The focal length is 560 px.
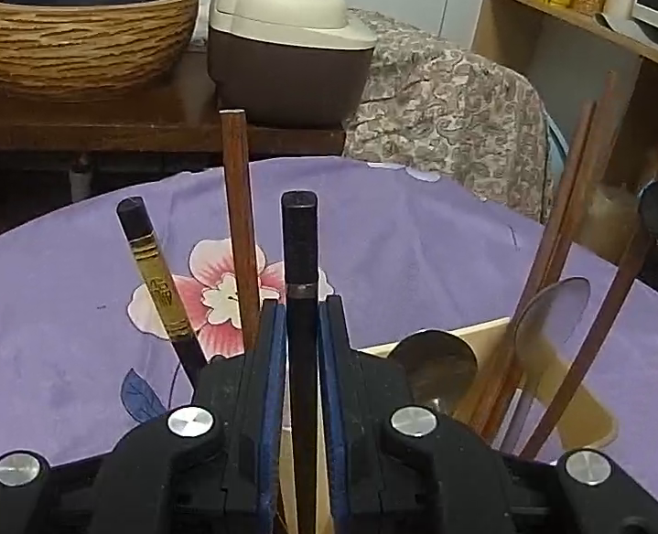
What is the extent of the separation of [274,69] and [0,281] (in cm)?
43.1

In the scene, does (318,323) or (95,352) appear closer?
(318,323)

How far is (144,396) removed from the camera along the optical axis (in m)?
0.34

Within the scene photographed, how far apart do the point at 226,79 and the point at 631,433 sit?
2.038ft

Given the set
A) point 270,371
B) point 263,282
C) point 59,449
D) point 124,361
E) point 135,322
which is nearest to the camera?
point 270,371

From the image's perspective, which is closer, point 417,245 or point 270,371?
point 270,371

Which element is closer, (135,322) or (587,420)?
(587,420)

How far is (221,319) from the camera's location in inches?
16.44

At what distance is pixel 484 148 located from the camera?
868mm

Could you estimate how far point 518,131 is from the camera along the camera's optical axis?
0.87 m

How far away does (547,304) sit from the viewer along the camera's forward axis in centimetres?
19.3

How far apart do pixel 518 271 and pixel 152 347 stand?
0.34 m

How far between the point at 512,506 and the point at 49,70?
745 millimetres

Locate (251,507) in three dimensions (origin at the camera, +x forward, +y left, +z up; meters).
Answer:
(0.071, 0.010, -0.033)

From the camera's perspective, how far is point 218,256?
1.558ft

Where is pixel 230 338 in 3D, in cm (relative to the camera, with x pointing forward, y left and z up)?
(40.3, 7.1, -5.3)

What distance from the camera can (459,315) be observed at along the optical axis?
465 millimetres

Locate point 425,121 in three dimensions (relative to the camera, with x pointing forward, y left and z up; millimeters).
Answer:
(797, -143, 211)

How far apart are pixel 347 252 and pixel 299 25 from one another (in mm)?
315

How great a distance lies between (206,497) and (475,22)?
137.0 cm

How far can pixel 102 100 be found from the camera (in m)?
0.71

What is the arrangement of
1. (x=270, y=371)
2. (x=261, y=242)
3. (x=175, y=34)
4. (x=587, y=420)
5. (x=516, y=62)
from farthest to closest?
(x=516, y=62), (x=175, y=34), (x=261, y=242), (x=587, y=420), (x=270, y=371)

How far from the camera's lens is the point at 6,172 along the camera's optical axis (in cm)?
99.4
